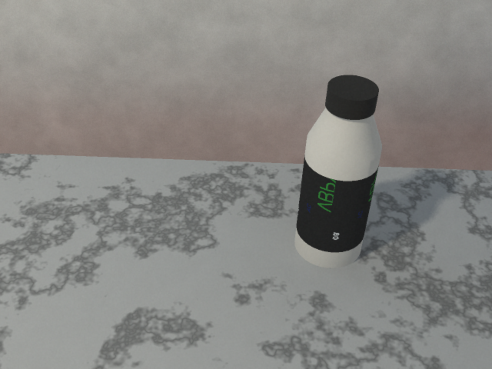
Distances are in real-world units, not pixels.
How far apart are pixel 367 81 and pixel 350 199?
0.07 meters

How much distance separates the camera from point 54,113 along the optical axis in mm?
590

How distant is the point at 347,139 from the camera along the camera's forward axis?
1.232 feet

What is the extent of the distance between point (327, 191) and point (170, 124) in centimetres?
24.3

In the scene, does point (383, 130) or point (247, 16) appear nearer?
point (247, 16)

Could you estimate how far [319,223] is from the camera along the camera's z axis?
413mm

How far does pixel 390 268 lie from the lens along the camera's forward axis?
0.44 meters

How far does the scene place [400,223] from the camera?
0.47 meters

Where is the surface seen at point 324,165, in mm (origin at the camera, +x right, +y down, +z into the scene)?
(48, -11, 386)

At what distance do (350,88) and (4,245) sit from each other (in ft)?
0.84

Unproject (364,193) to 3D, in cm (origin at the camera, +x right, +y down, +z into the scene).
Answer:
(7.4, 0.6, 39.9)

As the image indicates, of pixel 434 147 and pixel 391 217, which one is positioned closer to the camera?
pixel 391 217

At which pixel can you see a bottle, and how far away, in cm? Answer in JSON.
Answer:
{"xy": [339, 174], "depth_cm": 38.5}

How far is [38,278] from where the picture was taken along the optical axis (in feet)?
1.37

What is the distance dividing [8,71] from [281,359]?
1.182ft

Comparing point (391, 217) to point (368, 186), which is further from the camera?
point (391, 217)

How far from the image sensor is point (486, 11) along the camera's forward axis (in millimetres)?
526

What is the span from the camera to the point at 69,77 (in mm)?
567
